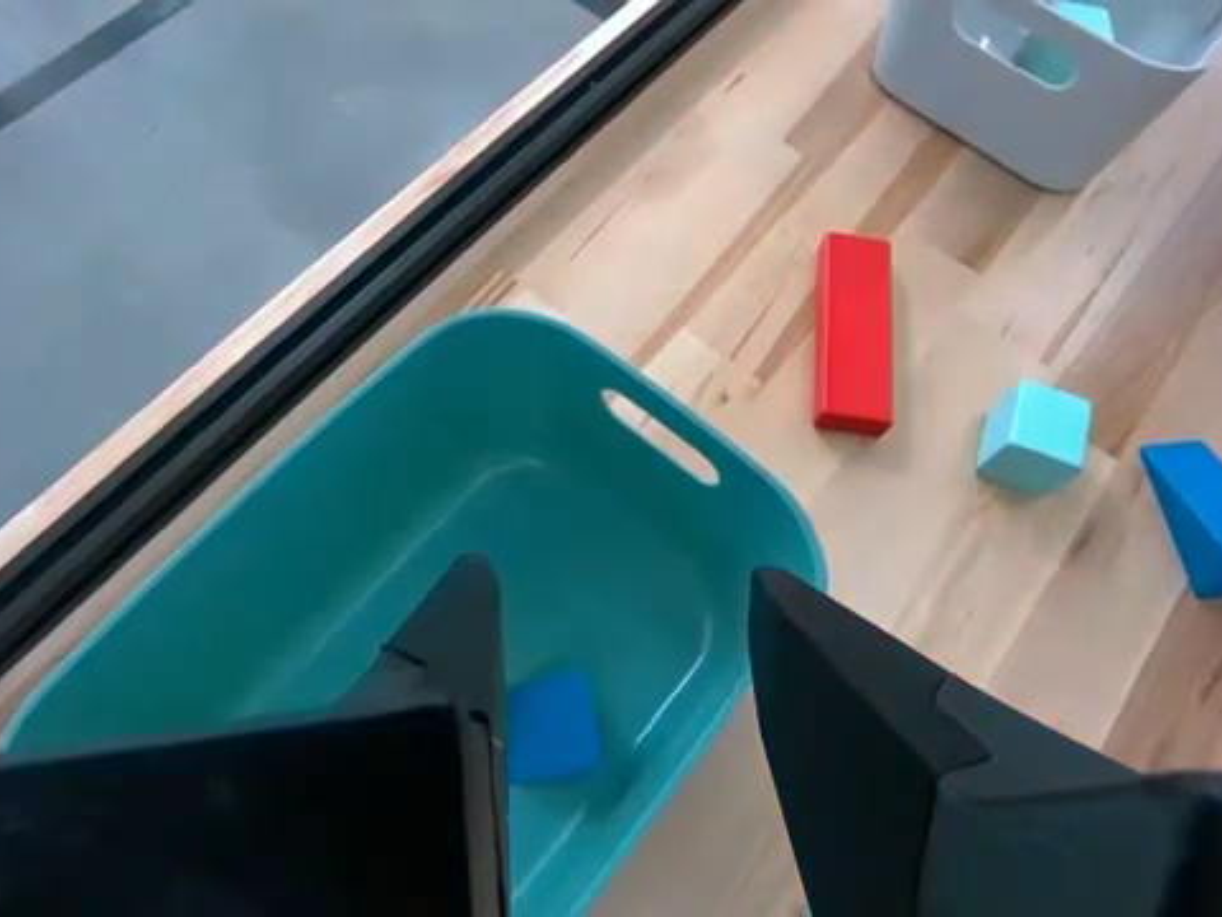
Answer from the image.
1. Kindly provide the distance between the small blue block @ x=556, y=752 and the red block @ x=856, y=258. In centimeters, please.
24.0 cm.
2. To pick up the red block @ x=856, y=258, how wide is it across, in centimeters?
3.1 cm.
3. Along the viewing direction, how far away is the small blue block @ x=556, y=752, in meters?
0.267 m.
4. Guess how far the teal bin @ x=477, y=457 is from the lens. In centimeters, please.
31.4 cm.
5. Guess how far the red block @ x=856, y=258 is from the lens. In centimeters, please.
35.9 cm.
